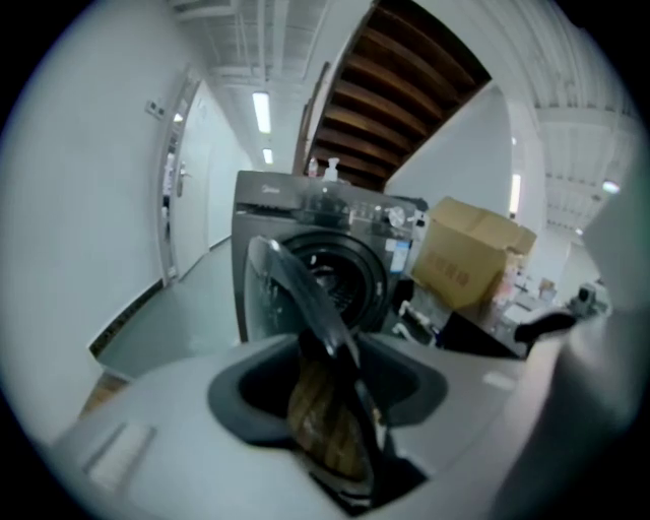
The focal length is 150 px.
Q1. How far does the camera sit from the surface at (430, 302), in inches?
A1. 43.6 in

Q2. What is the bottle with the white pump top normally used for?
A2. It is normally used for dispensing a liquid, such as soap.

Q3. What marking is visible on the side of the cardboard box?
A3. The side of the cardboard box bears a line of reddish printed characters.

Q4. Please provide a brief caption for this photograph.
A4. Front-loading washing machine near a staircase

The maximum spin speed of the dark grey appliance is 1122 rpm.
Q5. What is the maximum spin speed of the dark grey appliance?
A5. The maximum spin speed of the dark grey appliance is 1122 rpm.

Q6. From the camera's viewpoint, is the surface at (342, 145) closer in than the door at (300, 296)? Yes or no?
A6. no

